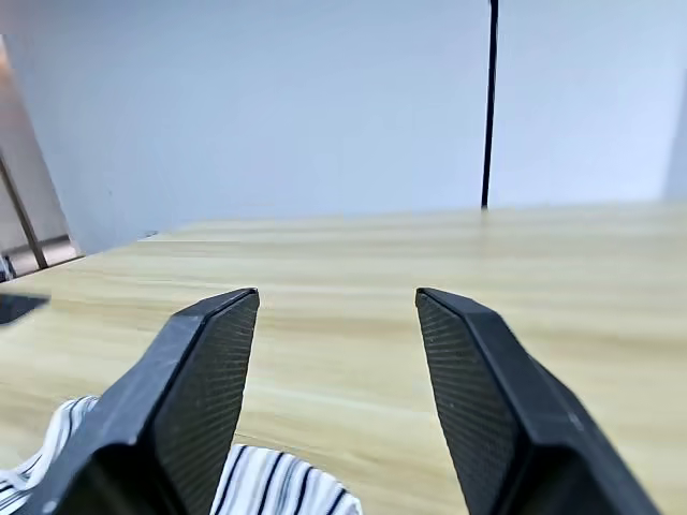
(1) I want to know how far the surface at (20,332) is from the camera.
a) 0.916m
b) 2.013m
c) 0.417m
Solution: c
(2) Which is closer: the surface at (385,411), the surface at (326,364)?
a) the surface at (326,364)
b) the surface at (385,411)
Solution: b
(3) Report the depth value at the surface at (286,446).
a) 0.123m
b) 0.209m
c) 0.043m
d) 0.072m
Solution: b
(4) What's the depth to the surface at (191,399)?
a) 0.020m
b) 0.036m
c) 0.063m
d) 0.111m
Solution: c
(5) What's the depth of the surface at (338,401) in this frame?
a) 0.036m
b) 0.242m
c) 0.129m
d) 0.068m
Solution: b
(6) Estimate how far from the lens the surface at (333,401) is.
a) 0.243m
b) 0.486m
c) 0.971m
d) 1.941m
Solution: a
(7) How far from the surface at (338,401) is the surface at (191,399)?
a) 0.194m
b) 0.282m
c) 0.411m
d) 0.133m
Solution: a
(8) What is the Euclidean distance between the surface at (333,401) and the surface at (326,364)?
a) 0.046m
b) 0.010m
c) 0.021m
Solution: a
